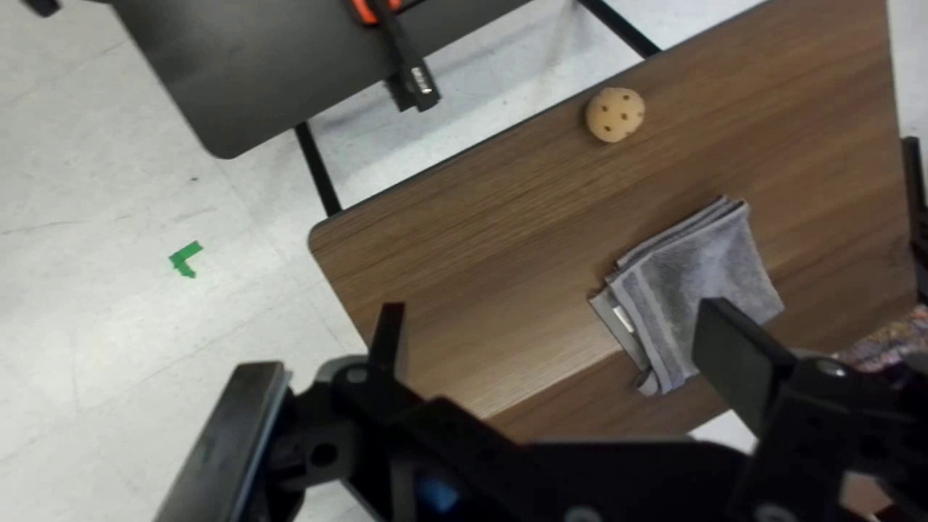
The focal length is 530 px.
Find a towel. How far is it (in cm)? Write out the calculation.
Location: (694, 263)
Edges: (618, 339), (759, 256)
Span in pixels = √((759 - 618)² + (339 - 256)²) = 164 px
True span ≈ 18.6 cm
Depth = focal length × true span / span in pixels = 530 × 18.6 / 164 = 60.1 cm
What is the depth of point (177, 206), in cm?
119.9
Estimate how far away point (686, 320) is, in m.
0.611
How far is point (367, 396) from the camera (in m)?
0.107
